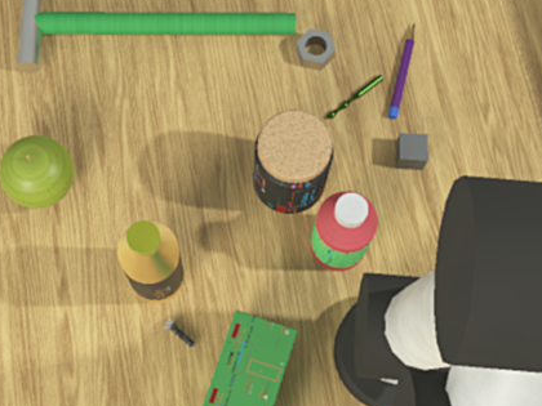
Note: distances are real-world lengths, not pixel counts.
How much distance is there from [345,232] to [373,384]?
154mm

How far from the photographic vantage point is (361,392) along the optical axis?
906 millimetres

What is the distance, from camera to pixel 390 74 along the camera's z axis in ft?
3.441

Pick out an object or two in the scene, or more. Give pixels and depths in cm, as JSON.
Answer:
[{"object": "box", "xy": [244, 388], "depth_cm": 86.5}, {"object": "nut", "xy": [318, 40], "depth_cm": 104.8}, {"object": "cube", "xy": [412, 151], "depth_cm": 98.9}, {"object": "bottle", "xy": [343, 230], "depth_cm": 88.1}]

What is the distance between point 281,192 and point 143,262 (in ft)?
0.540

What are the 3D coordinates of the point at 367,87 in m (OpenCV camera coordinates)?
(0.106, -0.129, 1.035)

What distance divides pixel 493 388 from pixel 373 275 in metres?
0.356

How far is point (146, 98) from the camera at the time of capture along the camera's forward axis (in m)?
1.030

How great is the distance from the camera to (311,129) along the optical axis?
2.967 feet

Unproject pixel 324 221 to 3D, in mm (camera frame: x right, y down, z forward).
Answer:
(51, 17, 893)

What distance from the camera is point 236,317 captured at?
885mm

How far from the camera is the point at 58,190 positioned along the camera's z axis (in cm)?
94.4

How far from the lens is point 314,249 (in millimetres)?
961

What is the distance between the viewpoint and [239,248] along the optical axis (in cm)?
98.1
